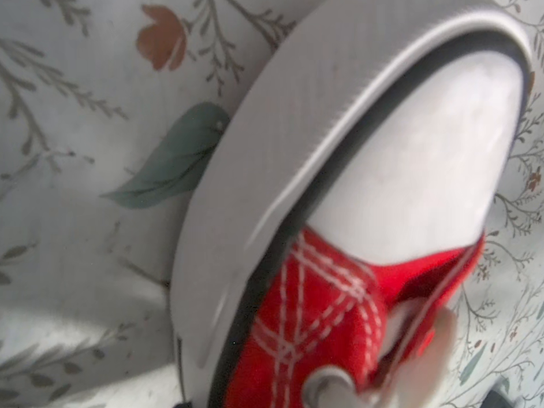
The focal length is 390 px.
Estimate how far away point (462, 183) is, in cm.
8.4
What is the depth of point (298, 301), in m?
0.076
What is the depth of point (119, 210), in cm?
8.6
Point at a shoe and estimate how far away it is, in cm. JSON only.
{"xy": [328, 247], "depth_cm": 7.5}
